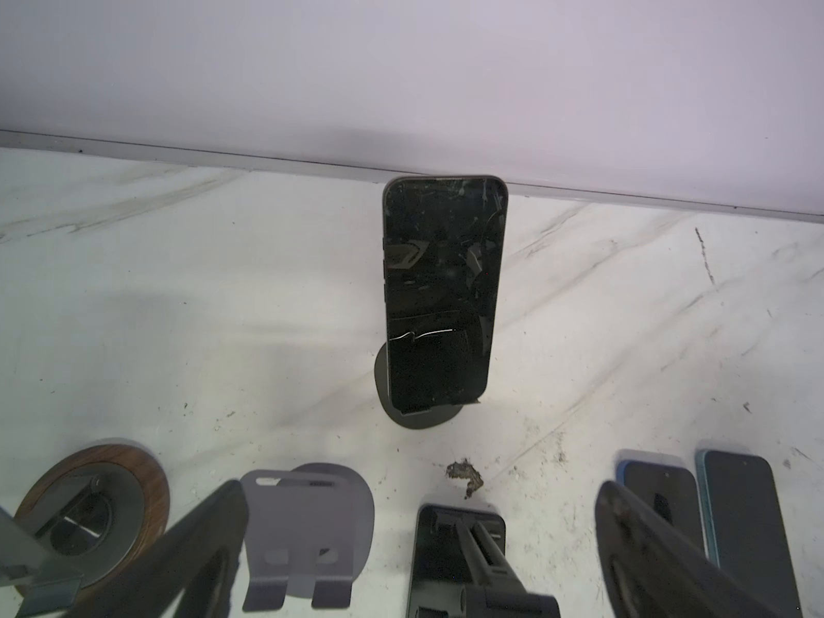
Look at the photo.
<question>Figure out the distance from the fingertips to the black phone at (x=445, y=215).</question>
<answer>Distance from the fingertips to the black phone at (x=445, y=215): 0.139 meters.</answer>
<question>Identify whether the end effector should move up or down in the wrist image to point at the black stand at (x=465, y=552).</question>
<answer>To point right at the black stand at (x=465, y=552), the image-frame shift for the gripper is down.</answer>
<question>Which side of the fingers is the black stand at (x=465, y=552) on, and how far over?</question>
<answer>To line the gripper up with the black stand at (x=465, y=552), it needs to move 0.028 meters right.</answer>
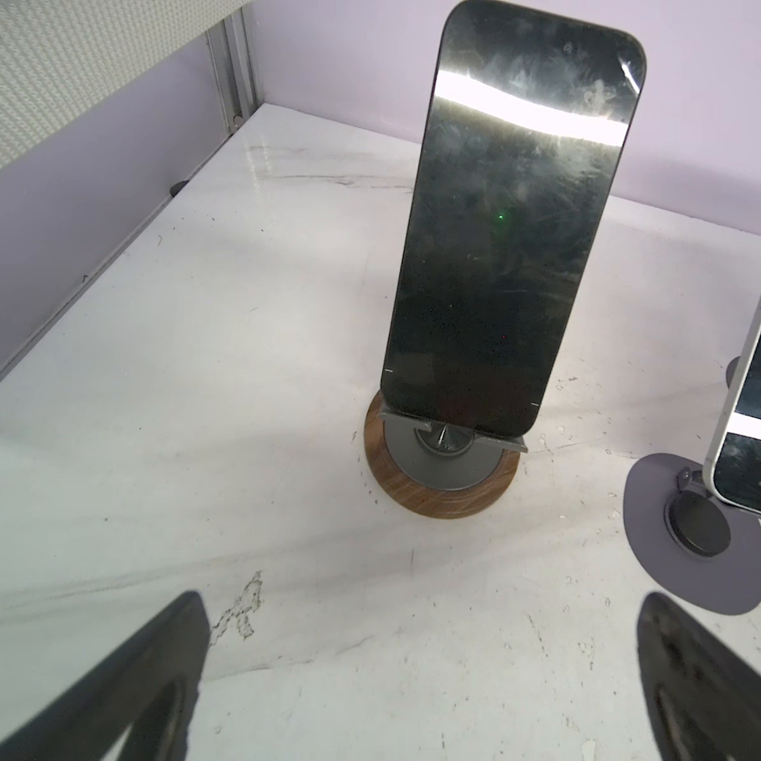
<question>Figure out the distance from the fingertips to the phone at (x=536, y=80).</question>
<answer>Distance from the fingertips to the phone at (x=536, y=80): 0.161 meters.</answer>
